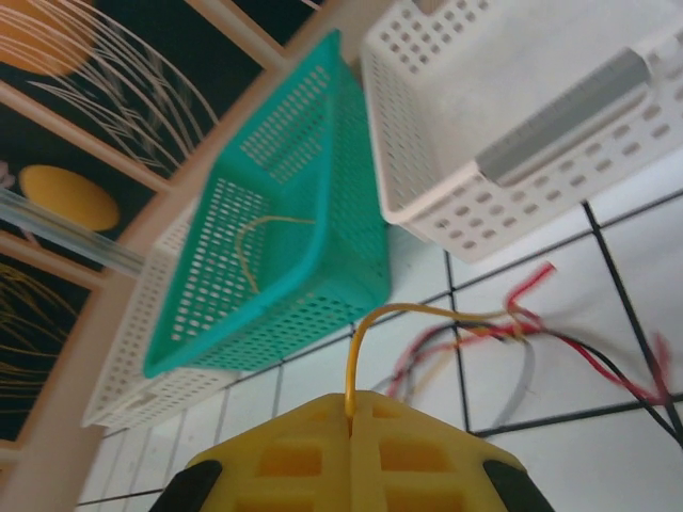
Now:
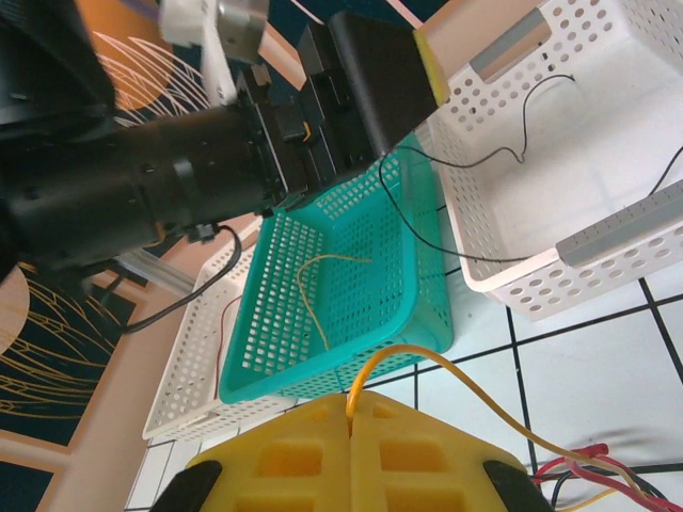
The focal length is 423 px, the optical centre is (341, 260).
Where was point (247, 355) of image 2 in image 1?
[177, 327]
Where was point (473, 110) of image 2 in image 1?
[415, 47]
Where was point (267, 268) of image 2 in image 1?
[204, 235]
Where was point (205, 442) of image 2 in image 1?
[155, 428]
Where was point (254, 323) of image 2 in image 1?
[188, 293]
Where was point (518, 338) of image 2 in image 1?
[455, 284]
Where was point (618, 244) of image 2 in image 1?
[545, 150]
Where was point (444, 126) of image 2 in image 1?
[384, 66]
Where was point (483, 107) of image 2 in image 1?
[426, 43]
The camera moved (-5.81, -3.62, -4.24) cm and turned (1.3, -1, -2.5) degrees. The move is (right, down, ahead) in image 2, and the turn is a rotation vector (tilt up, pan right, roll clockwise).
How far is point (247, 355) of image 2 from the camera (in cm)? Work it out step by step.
In image 1: (177, 327)
Lens distortion: small
Corrected for the turn = (177, 327) rotated by (-1.3, 1, 2.5) degrees = (182, 329)
Parallax in x = 182 - 247 = -65 px
Pixels from centre = 182 - 341 = -159 px
Depth = (focal length * move right - pixels from centre * move ahead) / parallax = (423 * (-5.81) - (-159) * (-4.24)) / (-65) = (-2457.63 - 674.16) / (-65) = -3131.79 / (-65) = 48.2 cm
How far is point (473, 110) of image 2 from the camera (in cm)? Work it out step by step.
In image 1: (415, 47)
Lens distortion: small
Corrected for the turn = (415, 47) rotated by (-1.3, 1, 2.5) degrees = (431, 62)
Parallax in y = 62 - 110 = -48 px
Pixels from centre = 62 - 260 = -198 px
Depth = (focal length * move down - pixels from centre * move ahead) / parallax = (423 * (-3.62) - (-198) * (-4.24)) / (-48) = (-1531.26 - 839.52) / (-48) = -2370.78 / (-48) = 49.4 cm
